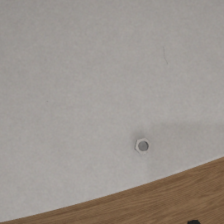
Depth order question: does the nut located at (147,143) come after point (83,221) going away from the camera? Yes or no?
No
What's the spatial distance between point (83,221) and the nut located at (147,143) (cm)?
roughly 95.5 cm
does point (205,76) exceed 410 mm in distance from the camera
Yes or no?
No
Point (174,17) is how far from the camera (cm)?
Depth: 19.7 cm.
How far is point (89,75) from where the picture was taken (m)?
The camera is 0.184 m from point (89,75).
